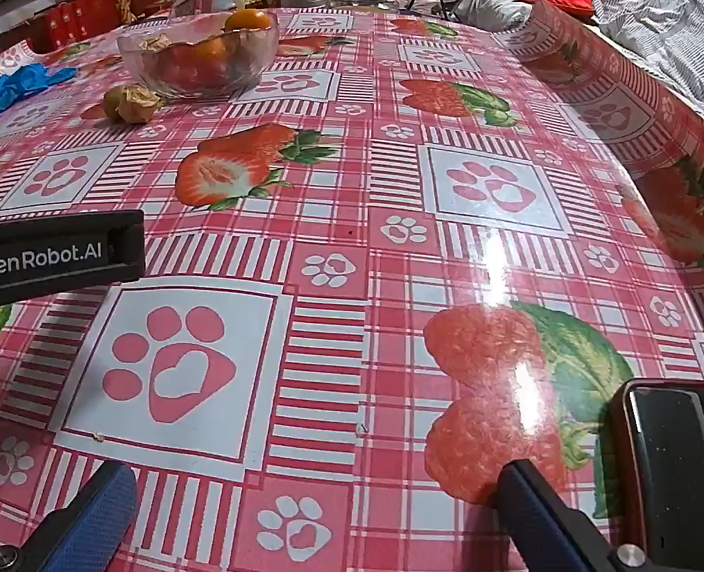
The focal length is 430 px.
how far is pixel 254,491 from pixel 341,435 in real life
~3.0cm
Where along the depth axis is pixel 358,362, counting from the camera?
~13.5cm
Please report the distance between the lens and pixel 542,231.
~19.1cm
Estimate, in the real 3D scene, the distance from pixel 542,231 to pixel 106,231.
~18.2cm
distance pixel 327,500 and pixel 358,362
~4.6cm
